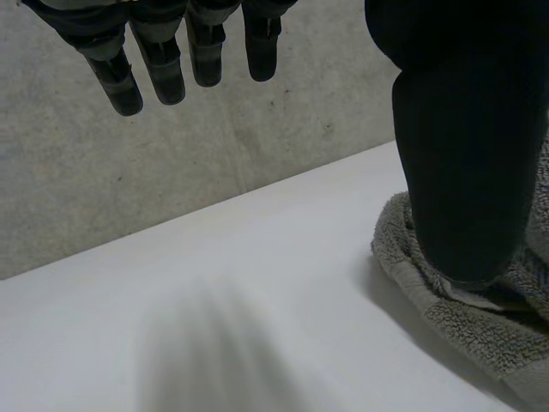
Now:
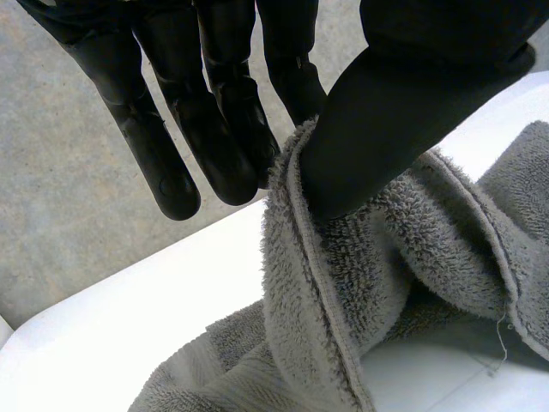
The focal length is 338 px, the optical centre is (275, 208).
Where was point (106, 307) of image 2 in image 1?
[21, 305]
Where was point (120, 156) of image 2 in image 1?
[66, 133]
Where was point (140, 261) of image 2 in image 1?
[75, 254]
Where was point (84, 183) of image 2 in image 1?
[18, 157]
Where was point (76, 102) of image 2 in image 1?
[19, 62]
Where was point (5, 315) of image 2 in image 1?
out of view
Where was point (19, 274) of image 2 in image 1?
out of view
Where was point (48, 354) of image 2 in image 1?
out of view
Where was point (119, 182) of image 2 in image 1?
[62, 162]
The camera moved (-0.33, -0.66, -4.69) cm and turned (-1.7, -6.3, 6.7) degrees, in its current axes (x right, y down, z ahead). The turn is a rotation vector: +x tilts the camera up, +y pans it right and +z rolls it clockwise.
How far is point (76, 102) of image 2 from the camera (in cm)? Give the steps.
In image 1: (19, 62)
Lens distortion: small
Corrected for the turn = (19, 62) rotated by (1.7, 6.3, -6.7) degrees = (56, 88)
Parallax in x = 56 - 76 = -20 px
Pixels from centre = 56 - 275 = -219 px
Depth = (focal length * move right - pixels from centre * move ahead) / parallax = (338 * (-0.33) - (-219) * (-4.69)) / (-20) = (-111.54 - 1027.11) / (-20) = -1138.65 / (-20) = 56.9 cm
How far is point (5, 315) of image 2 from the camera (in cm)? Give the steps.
In image 1: out of view, so can't triangulate
Estimated depth ≈ 59.9 cm
